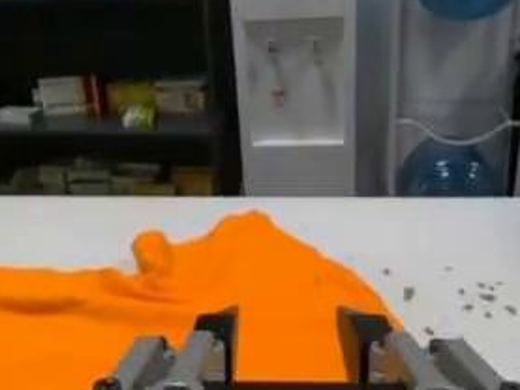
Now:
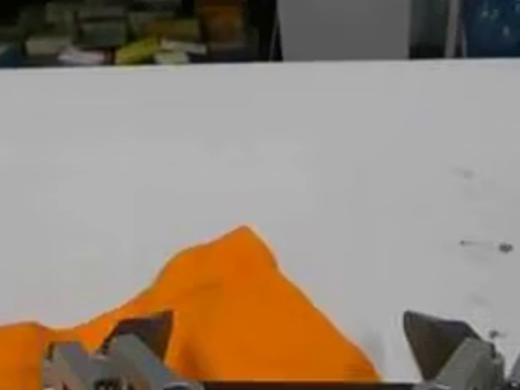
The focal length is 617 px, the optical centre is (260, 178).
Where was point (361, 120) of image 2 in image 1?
[292, 229]
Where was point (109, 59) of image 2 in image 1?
hidden
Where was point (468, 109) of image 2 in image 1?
[358, 224]
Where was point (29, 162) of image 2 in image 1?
[78, 249]
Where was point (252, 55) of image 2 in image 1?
hidden
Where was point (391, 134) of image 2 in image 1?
[310, 236]
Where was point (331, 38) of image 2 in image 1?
hidden
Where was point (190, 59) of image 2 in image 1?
hidden
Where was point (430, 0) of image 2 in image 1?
[374, 177]
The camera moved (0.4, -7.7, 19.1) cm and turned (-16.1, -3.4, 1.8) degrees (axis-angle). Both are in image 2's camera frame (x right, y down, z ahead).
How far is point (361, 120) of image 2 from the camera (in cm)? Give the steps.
In image 1: (292, 229)
Lens distortion: small
With the camera's turn undone = (292, 229) rotated by (16.1, 3.4, -1.8) degrees = (329, 52)
Parallax in y = 52 − 120 = -68 px
Pixels from centre = 52 − 178 = -126 px
Depth = (focal length × move down − pixels from centre × move ahead) / parallax = (617 × (-7.7) − (-126) × 19.1) / (-68) = (-4750.9 − (-2406.6)) / (-68) = -2344.3 / (-68) = 34.5 cm
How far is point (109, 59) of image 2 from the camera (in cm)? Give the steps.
In image 1: hidden, so can't triangulate
Estimated depth ≈ 171.4 cm
